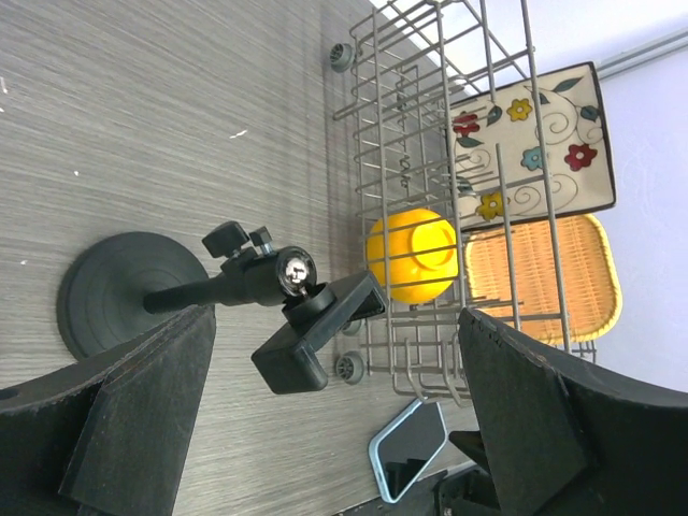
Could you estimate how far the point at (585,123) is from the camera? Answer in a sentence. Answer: The distance between the lens and the point at (585,123) is 56.5 cm.
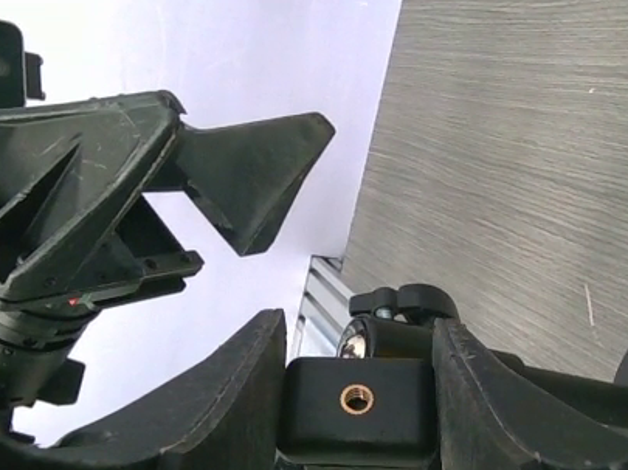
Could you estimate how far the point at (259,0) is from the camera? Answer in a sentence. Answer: The distance between the lens and the point at (259,0) is 60.6 cm.
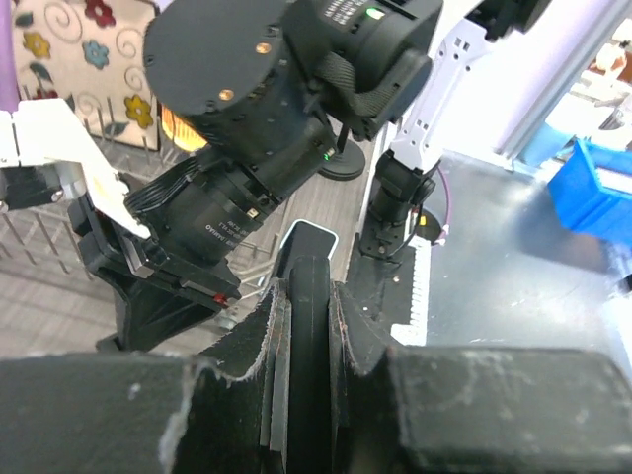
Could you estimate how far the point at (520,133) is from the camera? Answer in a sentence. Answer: The distance between the lens and the point at (520,133) is 82.2 cm.
